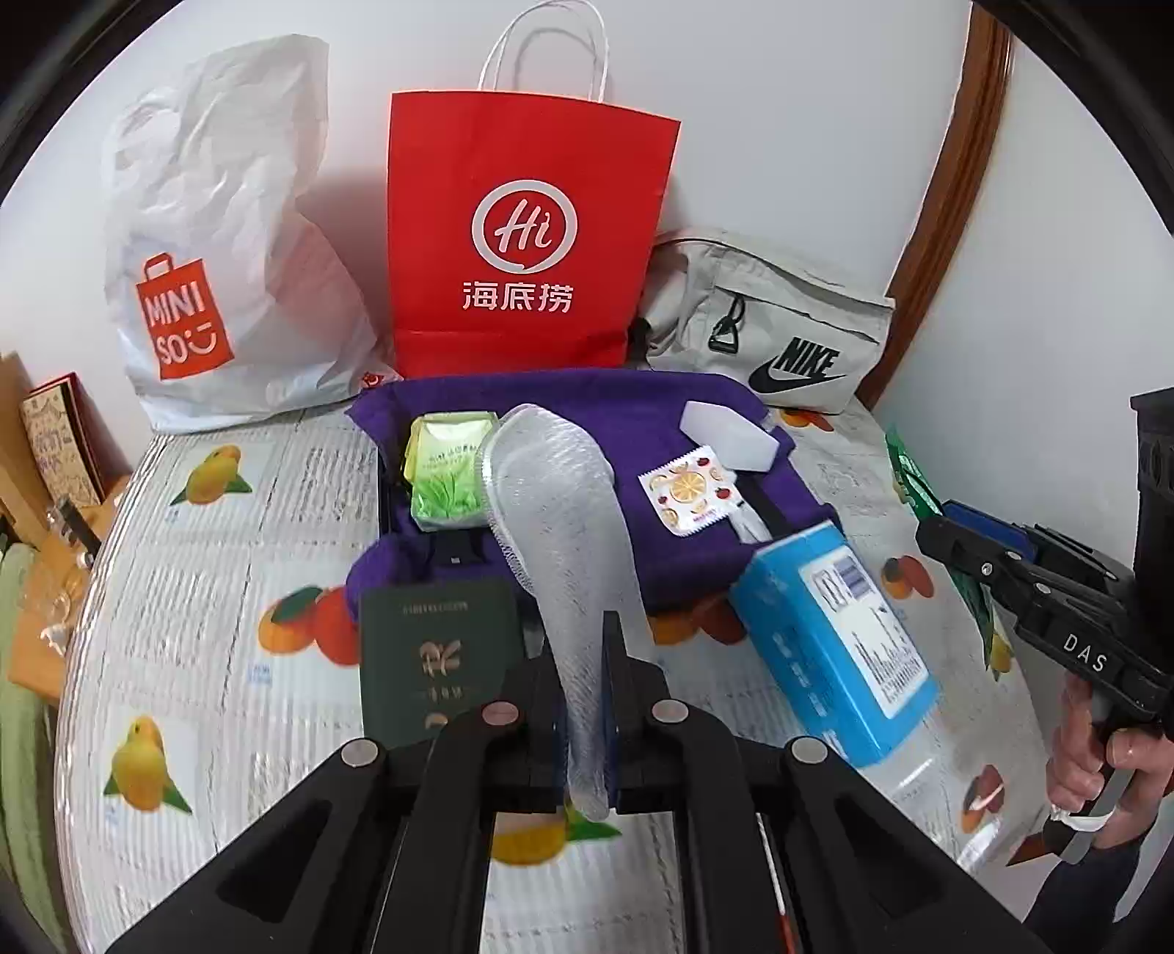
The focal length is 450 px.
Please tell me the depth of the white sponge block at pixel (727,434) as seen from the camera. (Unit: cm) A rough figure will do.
Approximately 36 cm.

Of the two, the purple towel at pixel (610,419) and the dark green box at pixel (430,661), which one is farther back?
The purple towel.

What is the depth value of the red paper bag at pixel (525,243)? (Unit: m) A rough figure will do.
Approximately 0.32 m.

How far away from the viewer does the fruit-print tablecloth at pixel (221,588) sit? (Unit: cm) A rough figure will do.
Approximately 23 cm.

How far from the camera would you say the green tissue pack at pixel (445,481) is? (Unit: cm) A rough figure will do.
Approximately 27 cm.

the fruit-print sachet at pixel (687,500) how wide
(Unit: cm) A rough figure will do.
Approximately 7 cm.

